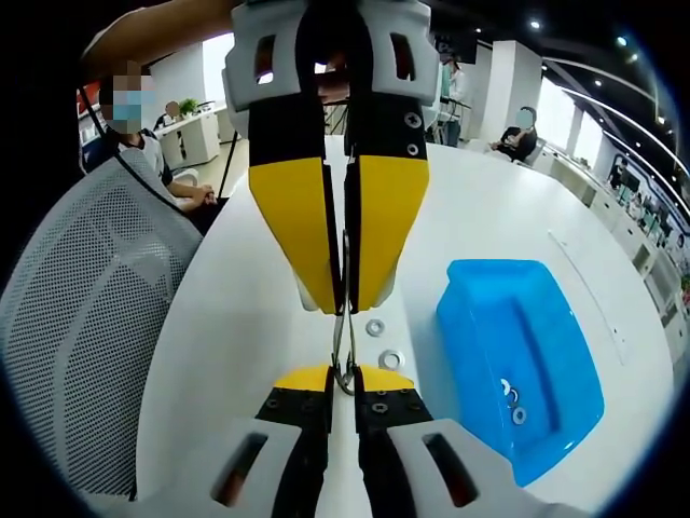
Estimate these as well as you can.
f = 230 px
Determine whether pixel (x=405, y=191) or the container @ (x=539, y=325) is closer to the camera.
Looks like pixel (x=405, y=191).
Can you tell if pixel (x=185, y=101) is more than 200 inches away from the camera?
No
Can you tell how far pixel (x=355, y=317) is from the camera?
Roughly 7.2 inches from the viewpoint.
Tell which is farther away: pixel (x=375, y=305) or pixel (x=515, y=128).
My answer is pixel (x=515, y=128).
distance from camera to pixel (x=234, y=285)?
Approximately 7.9 inches.
